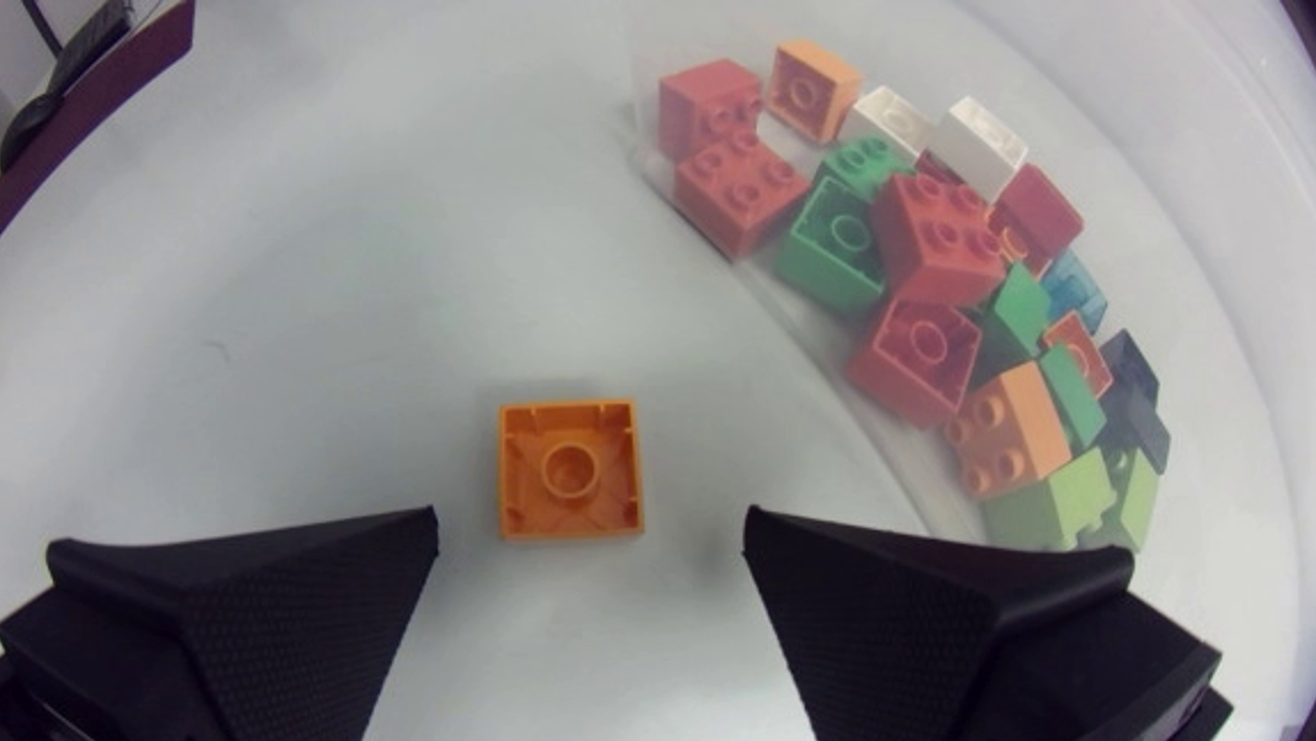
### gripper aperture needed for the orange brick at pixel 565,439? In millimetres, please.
Approximately 32 mm

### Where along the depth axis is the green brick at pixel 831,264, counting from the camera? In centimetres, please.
Approximately 11.5 cm

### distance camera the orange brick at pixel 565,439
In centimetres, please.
Approximately 12.7 cm

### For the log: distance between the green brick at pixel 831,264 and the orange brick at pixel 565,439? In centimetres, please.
Approximately 7.8 cm

